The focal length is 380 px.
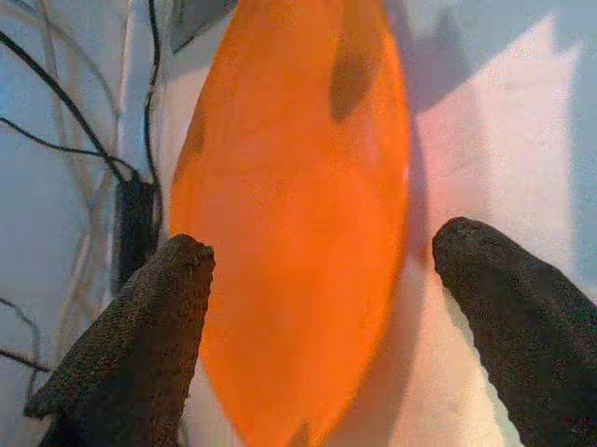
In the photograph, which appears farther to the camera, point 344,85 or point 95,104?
point 95,104

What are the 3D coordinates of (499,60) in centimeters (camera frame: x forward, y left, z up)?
(9.7, -5.2, 4.3)

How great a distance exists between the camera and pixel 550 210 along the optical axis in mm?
86

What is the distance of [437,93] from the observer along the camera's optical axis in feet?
0.362

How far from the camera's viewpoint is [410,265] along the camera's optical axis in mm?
113

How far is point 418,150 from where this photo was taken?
0.372 ft

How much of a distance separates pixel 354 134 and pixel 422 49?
3.4 cm

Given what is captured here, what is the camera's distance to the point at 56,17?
36.8 centimetres

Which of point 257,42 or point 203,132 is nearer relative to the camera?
point 257,42

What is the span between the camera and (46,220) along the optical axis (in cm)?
39.4

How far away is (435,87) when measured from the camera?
0.364ft

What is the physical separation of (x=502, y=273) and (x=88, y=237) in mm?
441

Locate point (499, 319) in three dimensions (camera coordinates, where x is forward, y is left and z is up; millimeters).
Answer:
(76, -40, -19)

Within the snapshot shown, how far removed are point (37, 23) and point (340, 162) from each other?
0.384 m

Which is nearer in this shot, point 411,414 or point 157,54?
point 411,414

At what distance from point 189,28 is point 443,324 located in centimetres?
32.9

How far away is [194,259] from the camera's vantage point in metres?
0.089

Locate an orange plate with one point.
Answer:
(293, 215)
